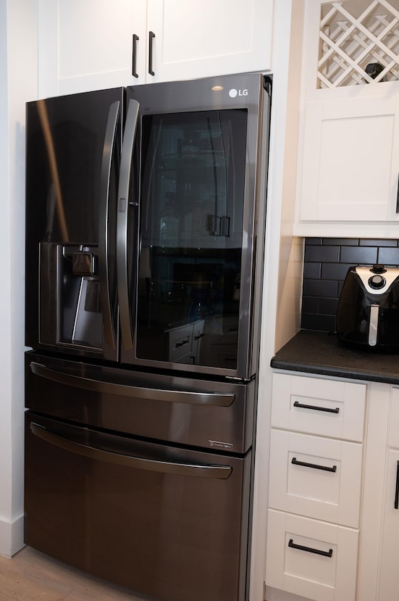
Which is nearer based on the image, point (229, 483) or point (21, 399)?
point (229, 483)

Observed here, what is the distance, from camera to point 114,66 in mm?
1713

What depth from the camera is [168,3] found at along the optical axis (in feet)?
5.31

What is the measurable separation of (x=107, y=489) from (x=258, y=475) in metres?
0.57

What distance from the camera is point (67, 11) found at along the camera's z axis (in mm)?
1784

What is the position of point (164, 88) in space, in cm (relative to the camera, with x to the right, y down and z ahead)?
(-12, -72, 152)

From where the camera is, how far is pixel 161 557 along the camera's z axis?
64.9 inches

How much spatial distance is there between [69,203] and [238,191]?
2.16 ft

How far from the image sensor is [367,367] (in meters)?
1.53

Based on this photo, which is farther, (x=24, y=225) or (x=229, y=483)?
(x=24, y=225)

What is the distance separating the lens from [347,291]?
1790 mm

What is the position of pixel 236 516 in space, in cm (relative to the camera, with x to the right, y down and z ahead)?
(13, 74, 155)

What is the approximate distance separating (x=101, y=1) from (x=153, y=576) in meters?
2.18

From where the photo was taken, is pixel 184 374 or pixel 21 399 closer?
pixel 184 374

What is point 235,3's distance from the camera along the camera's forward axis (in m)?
1.53

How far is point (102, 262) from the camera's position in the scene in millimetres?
1582

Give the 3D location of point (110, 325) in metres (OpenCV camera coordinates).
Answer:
(-0.32, 0.09, 1.63)

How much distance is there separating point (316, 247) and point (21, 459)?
1.66m

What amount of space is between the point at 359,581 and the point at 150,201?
150cm

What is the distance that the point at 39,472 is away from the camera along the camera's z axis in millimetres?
1874

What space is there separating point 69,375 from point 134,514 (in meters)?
0.57
